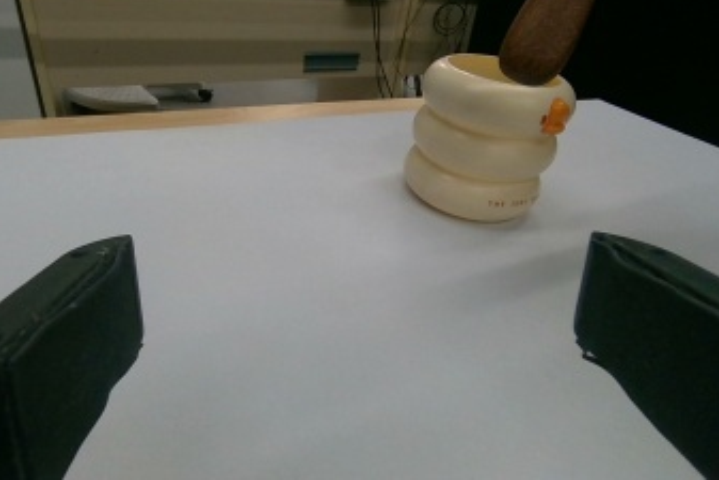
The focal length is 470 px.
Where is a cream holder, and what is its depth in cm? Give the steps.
Location: (489, 122)
Endpoints: (416, 116), (552, 160)
Apparent size = √((552 - 416)² + (160 - 116)²) = 143 px
Physical size ≈ 9.6 cm
Depth = focal length · physical size / apparent size = 470 · 9.6 / 143 = 31.6 cm
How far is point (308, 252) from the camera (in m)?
0.28
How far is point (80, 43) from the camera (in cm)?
125.4
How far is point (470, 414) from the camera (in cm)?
19.9
